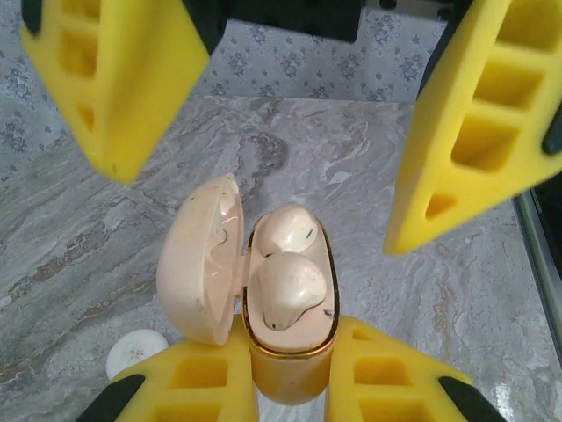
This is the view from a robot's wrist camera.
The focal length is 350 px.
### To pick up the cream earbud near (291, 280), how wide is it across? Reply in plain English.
From the image, the width of the cream earbud near (291, 280) is estimated at 13 millimetres.

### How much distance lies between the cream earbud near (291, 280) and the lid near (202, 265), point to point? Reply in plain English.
A straight line from the cream earbud near (291, 280) to the lid near (202, 265) would be 17 millimetres long.

